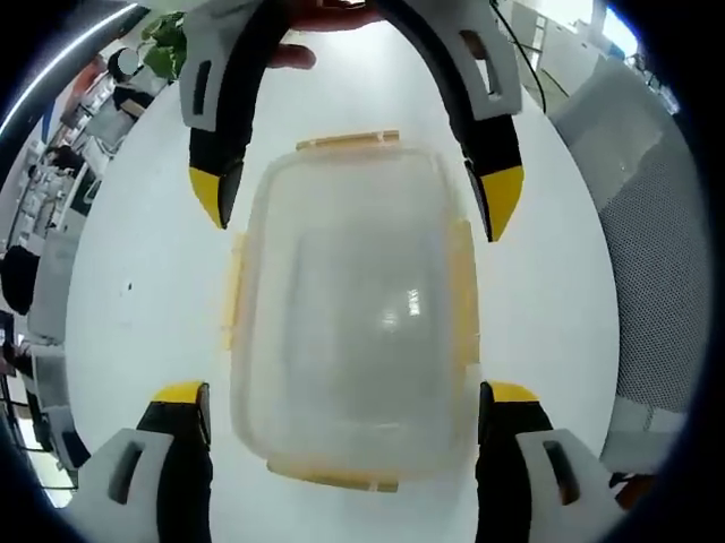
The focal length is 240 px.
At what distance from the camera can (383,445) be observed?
139mm

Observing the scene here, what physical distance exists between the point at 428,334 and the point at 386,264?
59 millimetres

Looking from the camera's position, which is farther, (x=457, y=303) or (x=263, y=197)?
(x=263, y=197)

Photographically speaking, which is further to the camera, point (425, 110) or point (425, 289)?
point (425, 110)

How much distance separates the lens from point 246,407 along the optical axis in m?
0.165

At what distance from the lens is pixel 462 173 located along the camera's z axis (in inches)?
7.30

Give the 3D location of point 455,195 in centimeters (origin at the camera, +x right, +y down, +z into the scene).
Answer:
(8.4, -6.6, 18.1)

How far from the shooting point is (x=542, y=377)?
0.424 ft

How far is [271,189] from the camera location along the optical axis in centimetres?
21.7

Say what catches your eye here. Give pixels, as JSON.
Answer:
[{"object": "white table", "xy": [135, 249]}, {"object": "clear plastic container", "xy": [350, 317]}, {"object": "grey mesh chair", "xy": [651, 227]}]

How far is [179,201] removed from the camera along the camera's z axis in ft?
0.823

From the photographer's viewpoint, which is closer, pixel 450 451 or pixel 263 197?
pixel 450 451

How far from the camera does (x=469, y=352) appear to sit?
5.82 inches

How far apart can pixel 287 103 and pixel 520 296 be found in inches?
13.91

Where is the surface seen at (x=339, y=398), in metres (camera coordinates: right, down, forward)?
(-0.012, 0.090, 0.156)

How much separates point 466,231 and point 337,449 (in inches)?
7.65

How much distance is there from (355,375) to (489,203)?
13.7cm

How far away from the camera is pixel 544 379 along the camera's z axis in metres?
0.128
